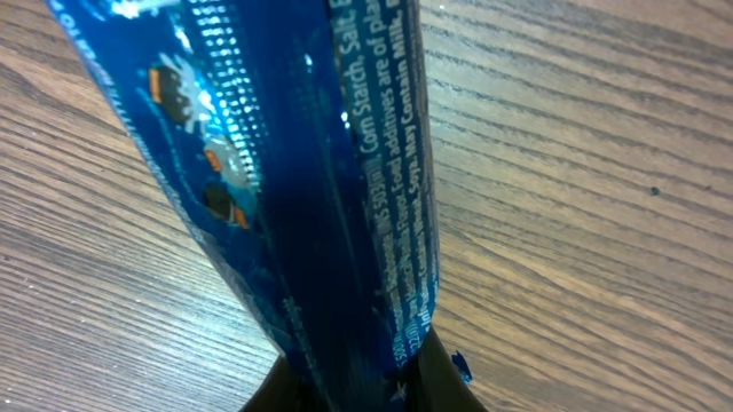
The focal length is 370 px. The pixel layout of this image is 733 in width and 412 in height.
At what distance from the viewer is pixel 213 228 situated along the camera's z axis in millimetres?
56

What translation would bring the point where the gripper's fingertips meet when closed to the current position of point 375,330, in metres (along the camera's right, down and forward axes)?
(0.002, -0.013, -0.029)

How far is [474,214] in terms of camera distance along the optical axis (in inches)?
6.54

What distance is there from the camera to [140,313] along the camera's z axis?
0.17 meters

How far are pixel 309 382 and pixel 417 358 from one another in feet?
0.07

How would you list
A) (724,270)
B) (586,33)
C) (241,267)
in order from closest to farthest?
(241,267)
(586,33)
(724,270)

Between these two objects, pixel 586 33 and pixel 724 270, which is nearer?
pixel 586 33

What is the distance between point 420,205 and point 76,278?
0.591 ft

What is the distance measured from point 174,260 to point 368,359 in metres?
0.13

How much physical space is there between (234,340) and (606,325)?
0.18 meters

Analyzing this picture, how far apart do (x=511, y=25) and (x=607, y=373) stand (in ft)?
0.57

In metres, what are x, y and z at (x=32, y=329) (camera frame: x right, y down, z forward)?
(-0.156, 0.059, 0.174)

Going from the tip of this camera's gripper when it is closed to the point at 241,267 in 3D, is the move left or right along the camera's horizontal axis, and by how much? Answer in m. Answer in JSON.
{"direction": "left", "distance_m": 0.019}

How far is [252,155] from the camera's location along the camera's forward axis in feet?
0.16

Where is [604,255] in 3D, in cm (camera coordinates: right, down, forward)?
(11.2, 2.4, 17.2)

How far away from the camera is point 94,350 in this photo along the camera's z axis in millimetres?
177

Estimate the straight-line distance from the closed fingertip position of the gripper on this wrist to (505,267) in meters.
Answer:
0.10

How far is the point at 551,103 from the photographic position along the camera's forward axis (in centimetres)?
15.6

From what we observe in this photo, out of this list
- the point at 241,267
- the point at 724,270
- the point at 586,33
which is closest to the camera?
the point at 241,267

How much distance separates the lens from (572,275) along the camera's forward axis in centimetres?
17.3

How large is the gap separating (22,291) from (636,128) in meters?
0.28

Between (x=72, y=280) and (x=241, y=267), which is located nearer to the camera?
(x=241, y=267)

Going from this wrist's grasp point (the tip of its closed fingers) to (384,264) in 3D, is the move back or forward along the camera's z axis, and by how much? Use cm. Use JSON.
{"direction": "back", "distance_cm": 3.3}

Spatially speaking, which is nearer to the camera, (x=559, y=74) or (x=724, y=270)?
(x=559, y=74)

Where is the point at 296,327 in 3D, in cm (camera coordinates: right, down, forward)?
(-1.1, 2.1, 6.3)

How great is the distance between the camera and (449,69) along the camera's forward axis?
153 mm

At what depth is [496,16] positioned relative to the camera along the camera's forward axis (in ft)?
0.49
